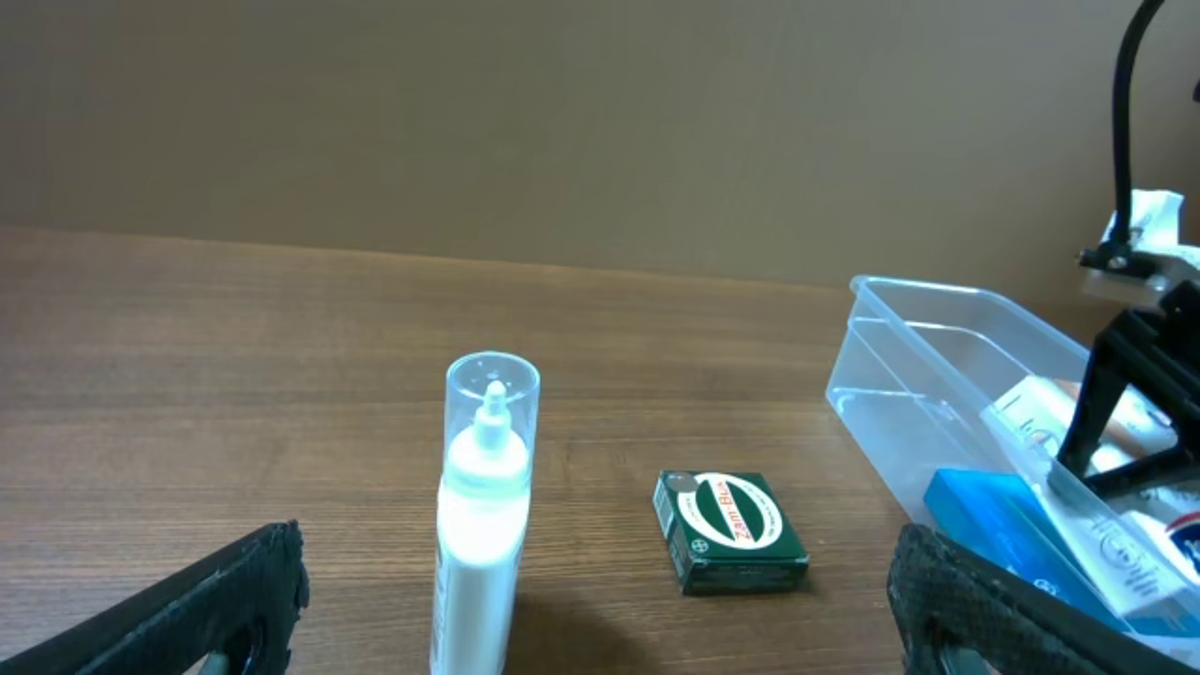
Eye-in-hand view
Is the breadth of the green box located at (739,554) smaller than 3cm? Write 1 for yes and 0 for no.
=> 0
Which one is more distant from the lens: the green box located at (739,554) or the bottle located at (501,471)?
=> green box
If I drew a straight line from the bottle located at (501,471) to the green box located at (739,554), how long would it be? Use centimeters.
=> 16.5
